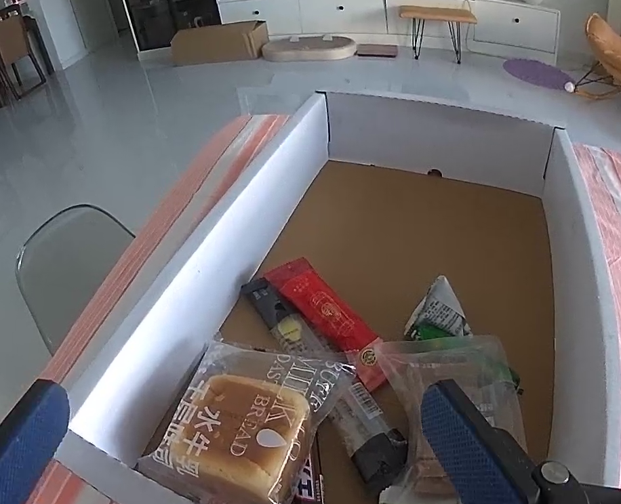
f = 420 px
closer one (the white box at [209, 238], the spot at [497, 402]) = the spot at [497, 402]
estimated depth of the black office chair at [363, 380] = no black office chair in view
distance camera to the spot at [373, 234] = 431 mm
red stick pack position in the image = [324, 318]
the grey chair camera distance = 714 mm
